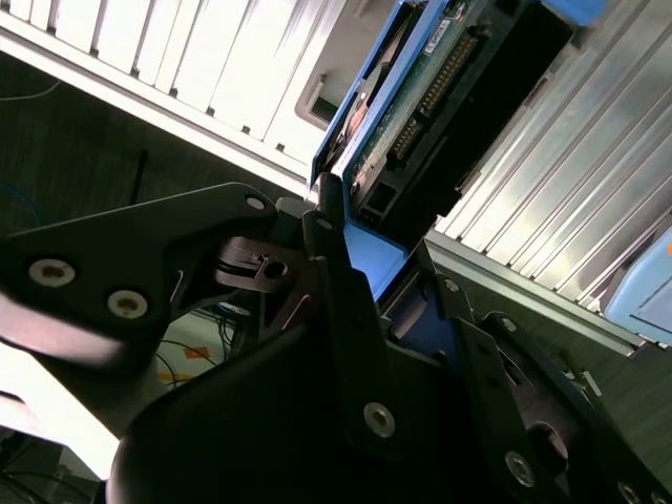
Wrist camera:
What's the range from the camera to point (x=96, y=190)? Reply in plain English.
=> 1.4m or so.
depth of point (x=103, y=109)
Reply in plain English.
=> It's roughly 1.2m from the lens.
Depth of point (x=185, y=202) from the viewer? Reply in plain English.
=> Close to 0.1m.
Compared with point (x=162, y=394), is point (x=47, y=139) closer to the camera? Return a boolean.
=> False
